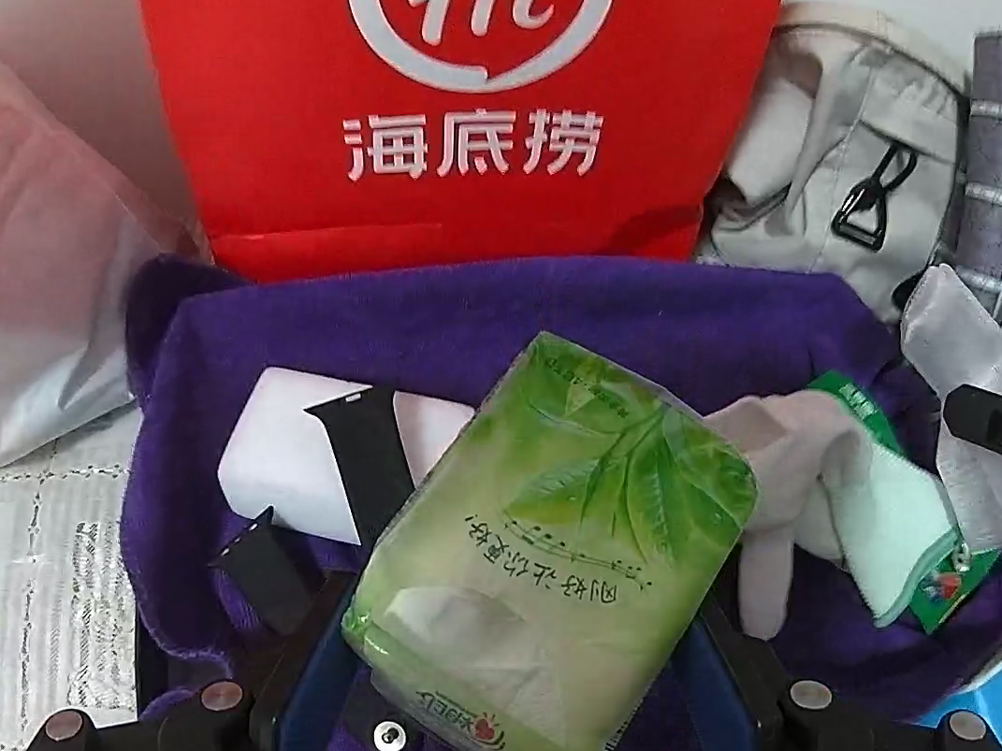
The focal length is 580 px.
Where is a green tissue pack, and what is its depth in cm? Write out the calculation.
Pixel: (526, 597)
Edges: (423, 484), (675, 642)
Apparent size = √((675 − 423)² + (642 − 484)²) = 297 px
Actual size ≈ 5.4 cm
Distance from the camera = focal length × actual size / apparent size = 580 × 5.4 / 297 = 10.5 cm
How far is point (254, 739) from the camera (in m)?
0.068
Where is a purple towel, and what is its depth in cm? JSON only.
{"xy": [718, 336], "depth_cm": 26.5}
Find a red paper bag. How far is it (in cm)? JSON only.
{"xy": [442, 23], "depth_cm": 14.9}
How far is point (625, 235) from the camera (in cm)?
24.3
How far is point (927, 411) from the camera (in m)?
0.227
